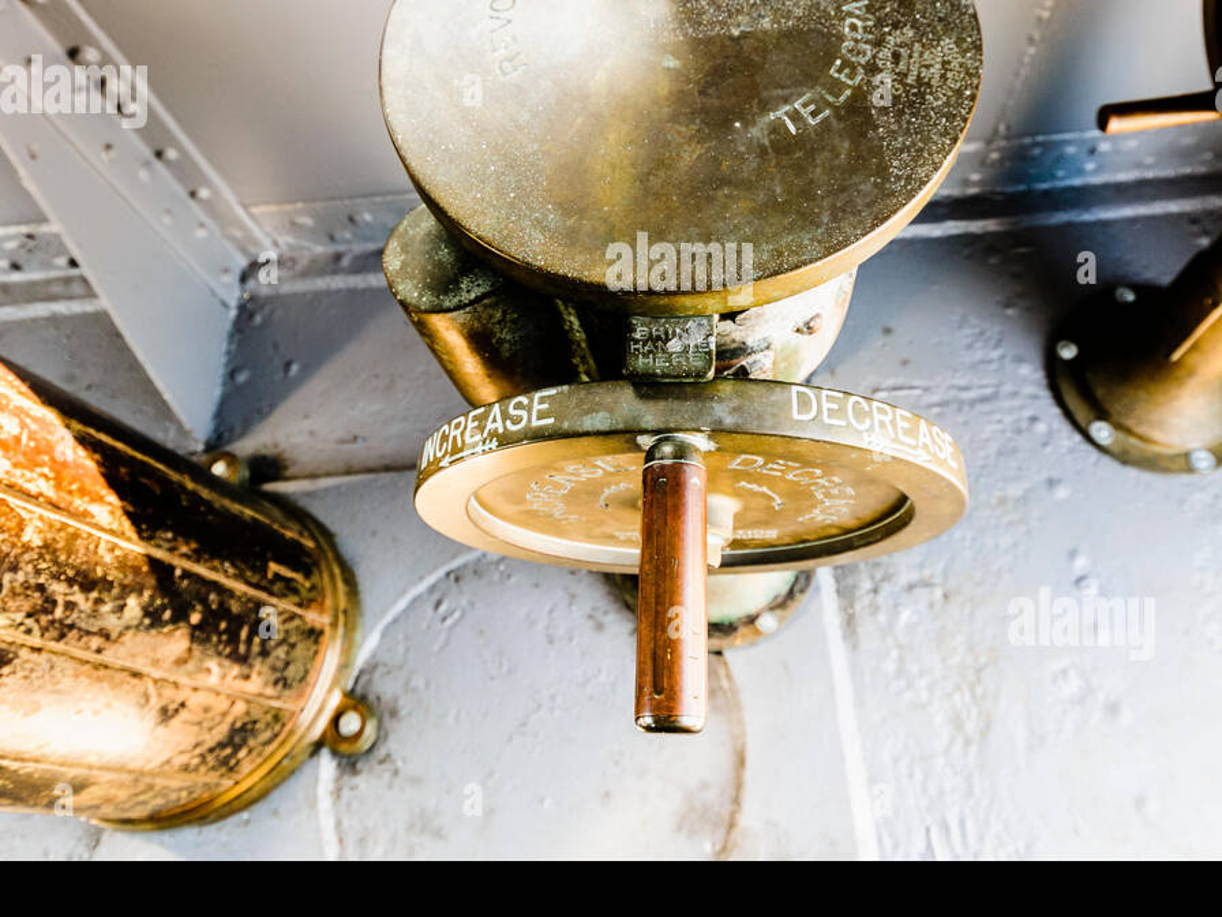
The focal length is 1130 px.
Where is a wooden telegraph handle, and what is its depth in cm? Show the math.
Pixel: (673, 591)
Edges: (668, 729), (673, 438)
Size in the image = √((673 − 668)² + (729 − 438)²) = 291 px
True size ≈ 13.4 cm
Depth = focal length × true size / size in the image = 1130 × 13.4 / 291 = 52.0 cm
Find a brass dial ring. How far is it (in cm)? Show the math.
Pixel: (750, 464)
Edges: (420, 470), (963, 475)
Size in the image = √((963 − 420)² + (475 − 470)²) = 543 px
True size ≈ 28.5 cm
Depth = focal length × true size / size in the image = 1130 × 28.5 / 543 = 59.3 cm
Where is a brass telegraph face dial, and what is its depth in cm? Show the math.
Pixel: (679, 75)
Edges: (388, 92), (978, 60)
Size in the image = √((978 − 388)² + (92 − 60)²) = 591 px
True size ≈ 29.7 cm
Depth = focal length × true size / size in the image = 1130 × 29.7 / 591 = 56.8 cm
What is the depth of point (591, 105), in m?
0.558
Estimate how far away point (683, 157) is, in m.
0.542
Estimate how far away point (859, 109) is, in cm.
55.2
